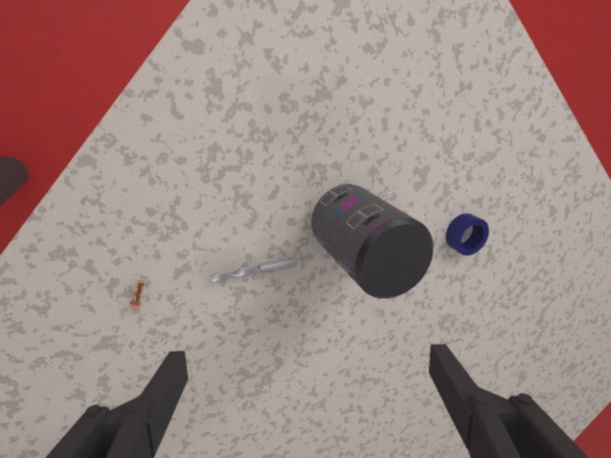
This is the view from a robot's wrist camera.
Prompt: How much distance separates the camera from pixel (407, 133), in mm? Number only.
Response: 411

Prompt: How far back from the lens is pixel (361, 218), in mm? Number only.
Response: 333

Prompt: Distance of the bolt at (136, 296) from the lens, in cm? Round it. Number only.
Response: 37

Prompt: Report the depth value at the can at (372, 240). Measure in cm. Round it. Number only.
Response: 31

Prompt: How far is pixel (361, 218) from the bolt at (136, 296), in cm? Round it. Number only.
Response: 22

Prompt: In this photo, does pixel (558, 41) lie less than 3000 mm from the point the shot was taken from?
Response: yes

